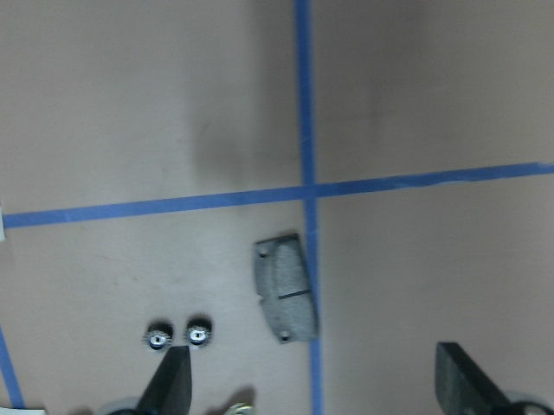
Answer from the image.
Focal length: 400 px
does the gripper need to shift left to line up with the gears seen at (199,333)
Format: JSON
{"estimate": true}
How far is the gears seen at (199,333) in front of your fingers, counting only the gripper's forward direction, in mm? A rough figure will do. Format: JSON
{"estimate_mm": 149}
